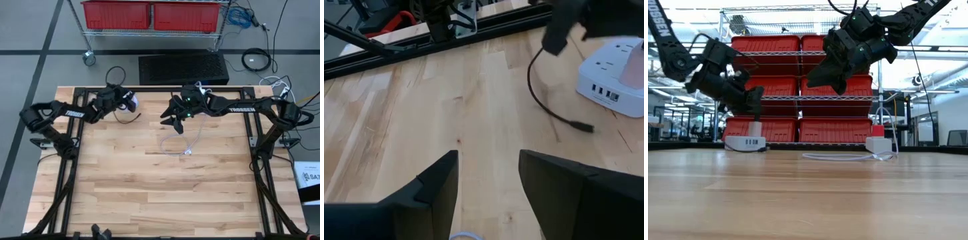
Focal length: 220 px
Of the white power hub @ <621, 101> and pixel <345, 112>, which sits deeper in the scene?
pixel <345, 112>

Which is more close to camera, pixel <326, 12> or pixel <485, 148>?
pixel <485, 148>

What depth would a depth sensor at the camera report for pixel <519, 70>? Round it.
40 cm

